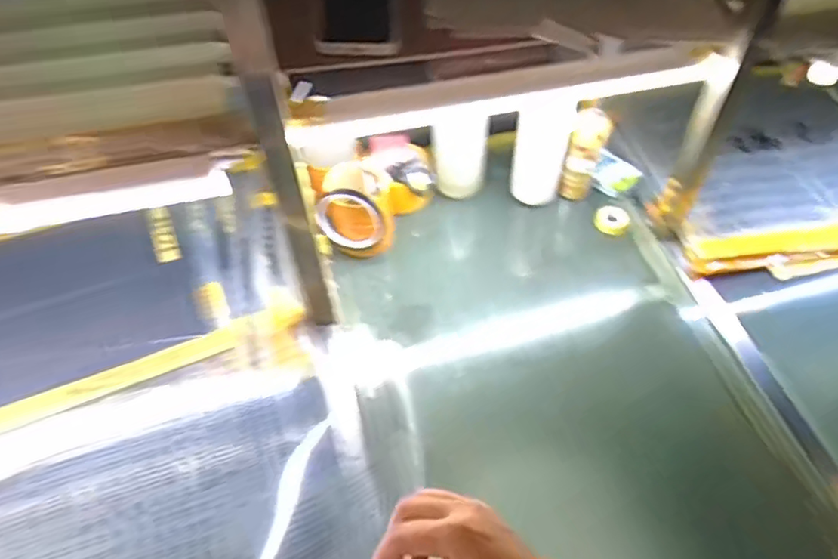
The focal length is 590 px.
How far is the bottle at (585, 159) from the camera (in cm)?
83.8
